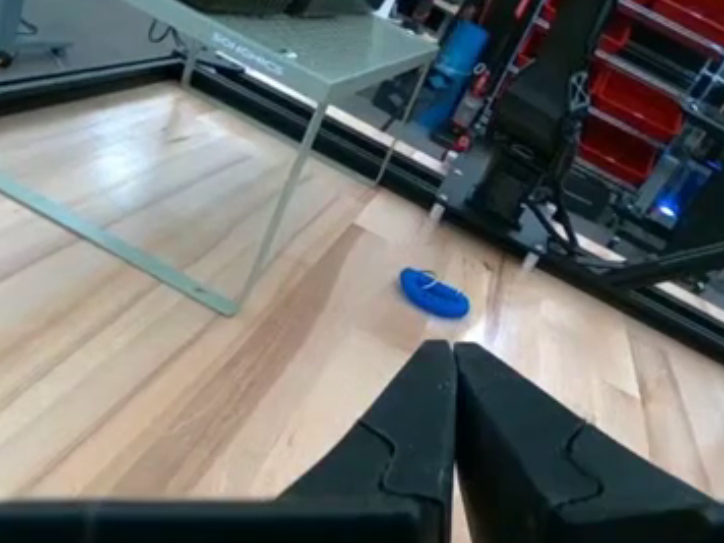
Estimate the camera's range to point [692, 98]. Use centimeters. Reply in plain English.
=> Depth: 353.4 cm.
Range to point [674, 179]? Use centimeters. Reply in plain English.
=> The camera is 356.2 cm from point [674, 179].
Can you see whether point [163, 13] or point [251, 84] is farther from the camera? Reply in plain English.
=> point [251, 84]
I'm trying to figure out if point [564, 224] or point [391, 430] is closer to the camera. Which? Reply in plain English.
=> Looks like point [391, 430].
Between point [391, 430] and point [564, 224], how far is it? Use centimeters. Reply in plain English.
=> It comes to 65.3 cm.
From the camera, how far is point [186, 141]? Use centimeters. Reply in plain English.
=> Roughly 58.0 cm from the viewpoint.
